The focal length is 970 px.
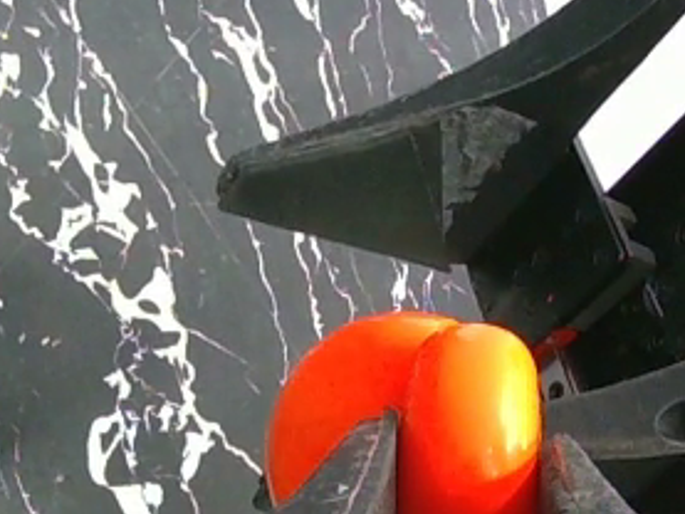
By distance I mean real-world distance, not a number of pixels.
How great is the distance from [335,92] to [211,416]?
172 millimetres

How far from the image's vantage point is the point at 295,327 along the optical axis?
387 millimetres

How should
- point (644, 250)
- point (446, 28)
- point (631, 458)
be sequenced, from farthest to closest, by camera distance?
point (446, 28) → point (644, 250) → point (631, 458)

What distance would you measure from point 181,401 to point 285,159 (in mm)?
123

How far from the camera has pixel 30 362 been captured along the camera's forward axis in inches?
11.04

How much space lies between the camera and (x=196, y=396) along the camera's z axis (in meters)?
0.332

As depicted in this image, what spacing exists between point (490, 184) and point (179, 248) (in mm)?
128

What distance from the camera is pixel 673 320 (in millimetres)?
208

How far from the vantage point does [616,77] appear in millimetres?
236

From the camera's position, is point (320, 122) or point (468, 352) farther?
point (320, 122)

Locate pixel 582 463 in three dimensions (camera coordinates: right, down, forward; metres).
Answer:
(0.030, 0.026, 0.119)

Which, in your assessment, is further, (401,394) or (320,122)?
(320,122)

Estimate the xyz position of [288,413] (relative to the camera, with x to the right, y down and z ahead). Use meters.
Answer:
(-0.009, 0.026, 0.162)

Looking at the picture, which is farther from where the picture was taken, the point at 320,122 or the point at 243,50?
the point at 320,122

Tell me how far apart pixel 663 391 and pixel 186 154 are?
0.221 m

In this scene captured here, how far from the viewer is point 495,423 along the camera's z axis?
0.130 meters

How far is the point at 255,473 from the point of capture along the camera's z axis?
350mm

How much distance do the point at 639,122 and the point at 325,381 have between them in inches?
25.74

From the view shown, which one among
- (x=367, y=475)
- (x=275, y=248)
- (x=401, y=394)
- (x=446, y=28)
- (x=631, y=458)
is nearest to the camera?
(x=367, y=475)

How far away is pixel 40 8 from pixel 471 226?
0.482 feet

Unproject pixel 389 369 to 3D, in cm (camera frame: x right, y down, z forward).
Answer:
(0.8, 1.8, 15.3)

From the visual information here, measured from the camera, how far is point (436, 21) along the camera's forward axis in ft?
1.818

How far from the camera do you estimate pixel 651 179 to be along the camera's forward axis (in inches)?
9.53
